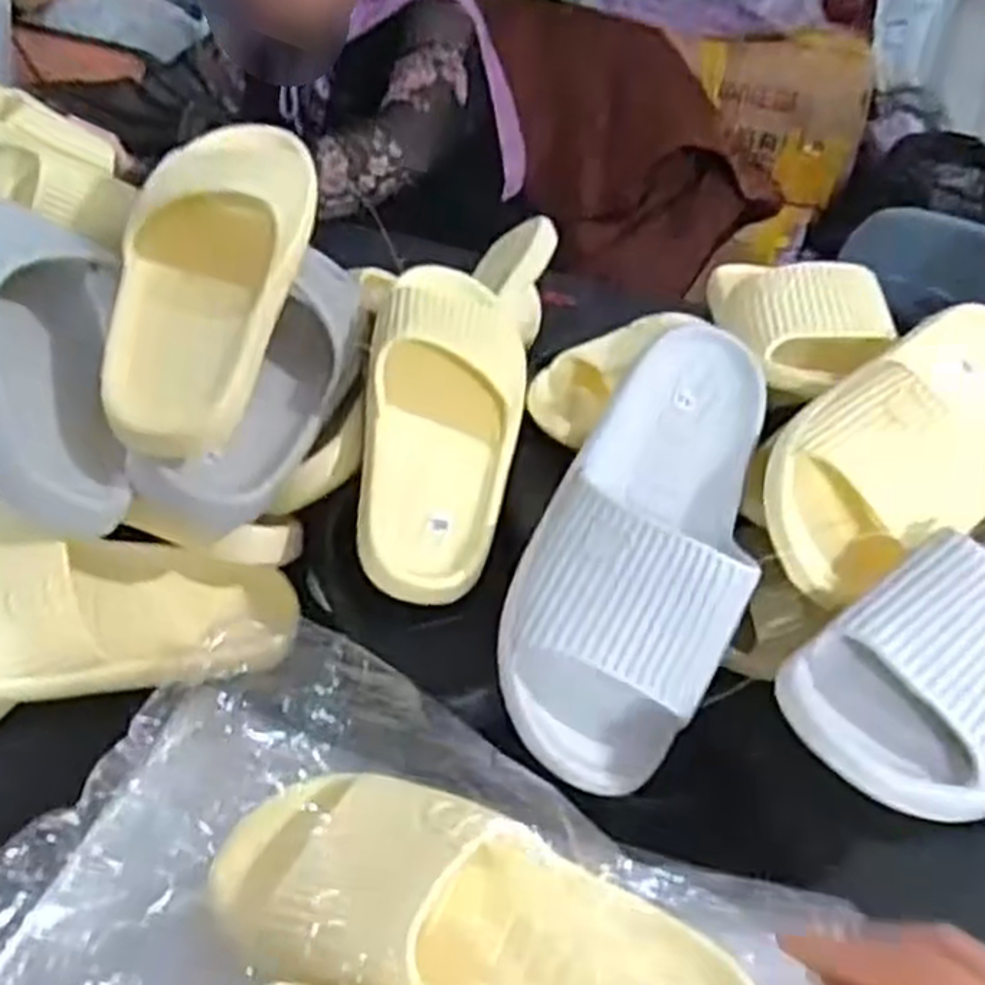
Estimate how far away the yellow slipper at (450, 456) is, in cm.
60.4
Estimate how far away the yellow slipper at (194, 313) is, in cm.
58.1
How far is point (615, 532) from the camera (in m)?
0.52
